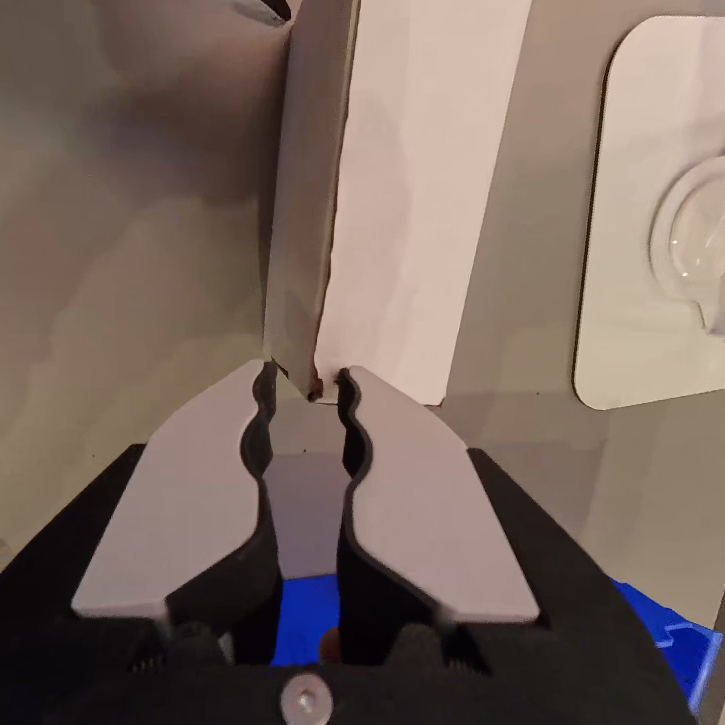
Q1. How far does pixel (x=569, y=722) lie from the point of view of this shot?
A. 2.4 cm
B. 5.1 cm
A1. B. 5.1 cm

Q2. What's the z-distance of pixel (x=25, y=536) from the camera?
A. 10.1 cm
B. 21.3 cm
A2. B. 21.3 cm

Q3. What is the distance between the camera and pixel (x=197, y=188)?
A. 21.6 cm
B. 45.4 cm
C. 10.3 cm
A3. A. 21.6 cm

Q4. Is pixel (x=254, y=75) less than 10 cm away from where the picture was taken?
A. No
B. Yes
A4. A. No

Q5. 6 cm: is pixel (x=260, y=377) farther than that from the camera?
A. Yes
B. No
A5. A. Yes

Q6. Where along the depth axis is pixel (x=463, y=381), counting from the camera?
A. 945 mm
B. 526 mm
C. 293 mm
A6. C. 293 mm

